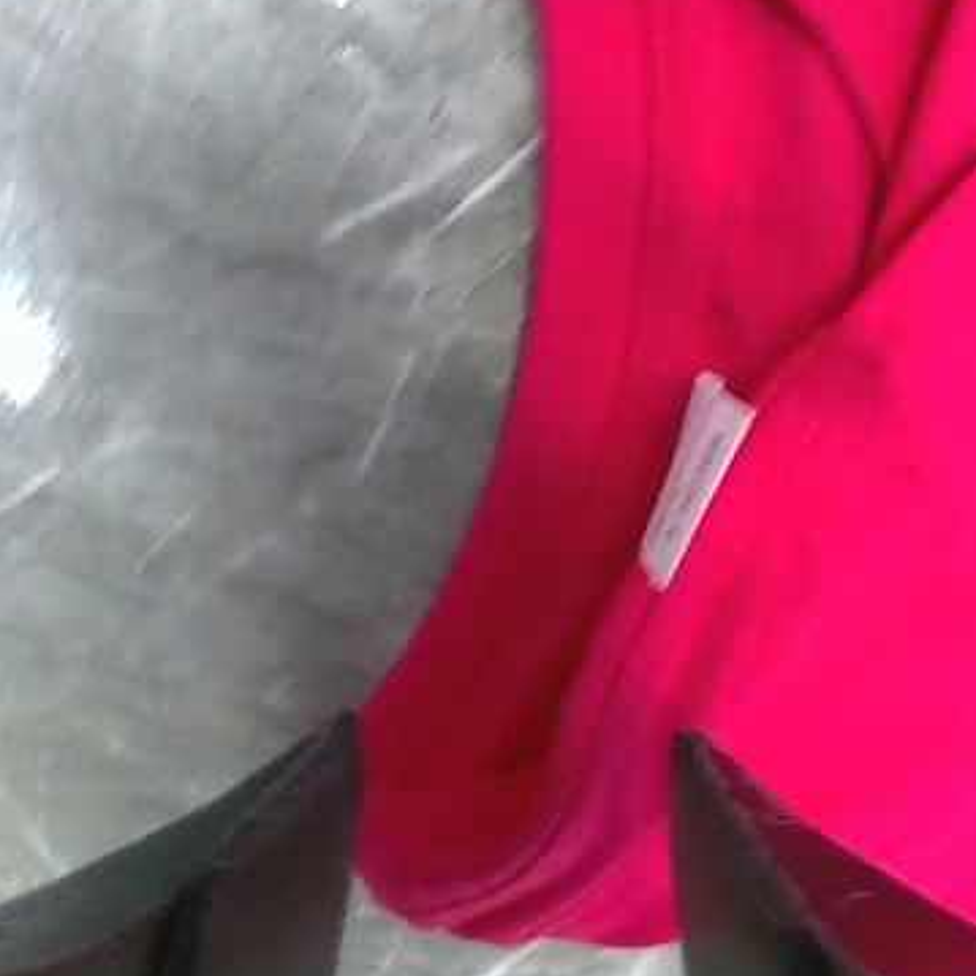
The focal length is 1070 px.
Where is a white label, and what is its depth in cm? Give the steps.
Pixel: (686, 477)
Endpoints: (661, 589), (727, 390)
Size in the image = sqrt((727 - 661)**2 + (589 - 390)**2) = 210 px
Real size ~ 3.1 cm
Distance from the camera = focal length * real size / size in the image = 1070 * 3.1 / 210 = 15.8 cm
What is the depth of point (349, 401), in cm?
15.5
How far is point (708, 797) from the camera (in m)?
0.12
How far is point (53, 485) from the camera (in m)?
0.15
